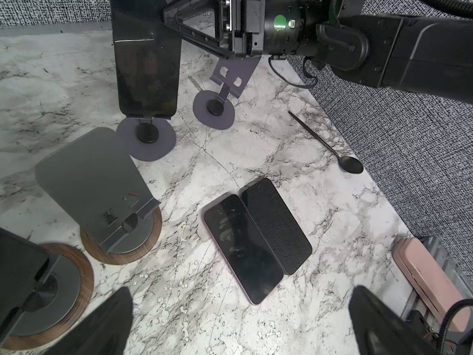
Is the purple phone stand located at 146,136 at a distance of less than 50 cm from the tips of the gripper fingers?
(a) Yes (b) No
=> a
